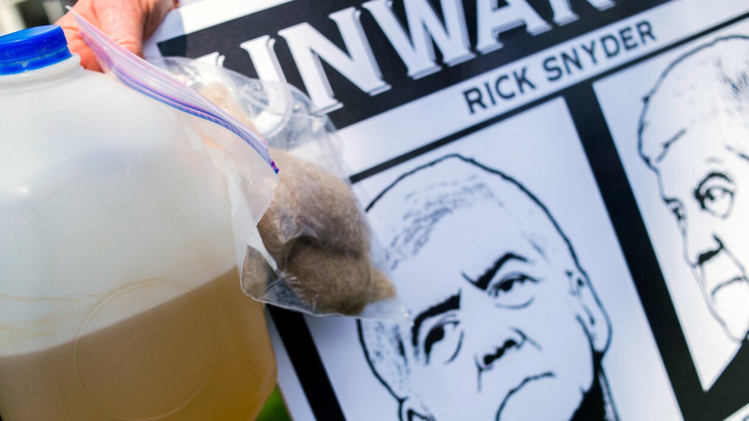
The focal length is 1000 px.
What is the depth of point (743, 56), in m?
0.755
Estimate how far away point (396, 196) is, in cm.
65.1
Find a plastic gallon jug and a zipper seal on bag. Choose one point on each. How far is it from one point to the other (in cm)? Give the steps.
Plastic gallon jug: pixel (97, 277), depth ~ 50.2 cm
Zipper seal on bag: pixel (163, 85), depth ~ 52.1 cm
Difference in the image plane ~ 10.4 cm
Depth difference = 52.1 - 50.2 = 1.9 cm
Straight-line distance = sqrt(difference in the image plane**2 + depth difference**2) = sqrt(10.4**2 + 1.9**2) = 10.6 cm
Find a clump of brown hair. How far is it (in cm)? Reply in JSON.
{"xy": [315, 233], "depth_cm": 55.9}
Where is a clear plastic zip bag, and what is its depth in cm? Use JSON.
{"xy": [269, 205], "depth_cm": 53.4}
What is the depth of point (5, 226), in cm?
48.9
